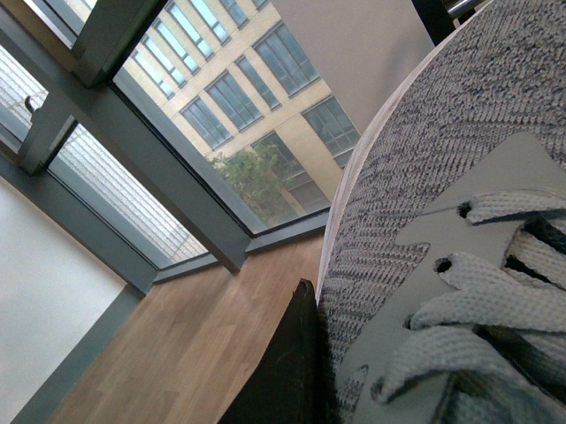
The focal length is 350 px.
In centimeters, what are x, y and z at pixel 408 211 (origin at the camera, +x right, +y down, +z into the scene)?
(2.9, -0.1, 8.1)

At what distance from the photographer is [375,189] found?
9.3 cm

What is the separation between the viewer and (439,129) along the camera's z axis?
8.8 cm

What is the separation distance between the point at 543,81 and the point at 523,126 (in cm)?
1.2

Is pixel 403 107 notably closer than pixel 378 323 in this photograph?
No

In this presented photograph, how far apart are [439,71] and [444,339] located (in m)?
0.08

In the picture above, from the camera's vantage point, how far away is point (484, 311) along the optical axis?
0.199 ft

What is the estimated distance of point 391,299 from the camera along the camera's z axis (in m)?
0.07

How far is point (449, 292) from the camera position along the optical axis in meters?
0.07

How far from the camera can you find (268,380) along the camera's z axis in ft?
0.21

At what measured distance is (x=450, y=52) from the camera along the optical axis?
0.10 metres

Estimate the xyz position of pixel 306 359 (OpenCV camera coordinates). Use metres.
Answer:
(0.005, 0.027, 0.068)

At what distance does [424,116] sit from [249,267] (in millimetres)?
1378

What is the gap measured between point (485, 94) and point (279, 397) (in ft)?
0.27

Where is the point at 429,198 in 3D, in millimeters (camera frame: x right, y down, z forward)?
(33, -4, 80)

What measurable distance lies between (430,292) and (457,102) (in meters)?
0.05

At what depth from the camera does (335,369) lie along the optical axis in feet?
0.23

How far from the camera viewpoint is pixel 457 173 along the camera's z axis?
79 millimetres

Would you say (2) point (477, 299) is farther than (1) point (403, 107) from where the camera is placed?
No

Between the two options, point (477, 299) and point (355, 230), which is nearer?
point (477, 299)

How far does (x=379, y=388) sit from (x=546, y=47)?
8.5 cm
